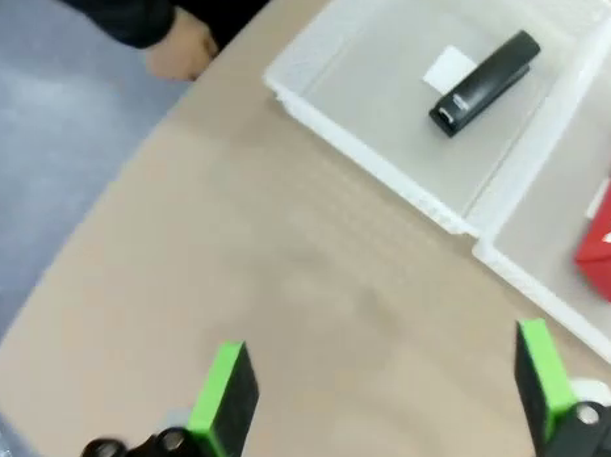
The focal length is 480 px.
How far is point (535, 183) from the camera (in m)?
0.433
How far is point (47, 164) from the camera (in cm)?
134.7
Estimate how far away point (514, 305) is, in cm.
41.3
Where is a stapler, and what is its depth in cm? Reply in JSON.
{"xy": [482, 83], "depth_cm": 40.1}
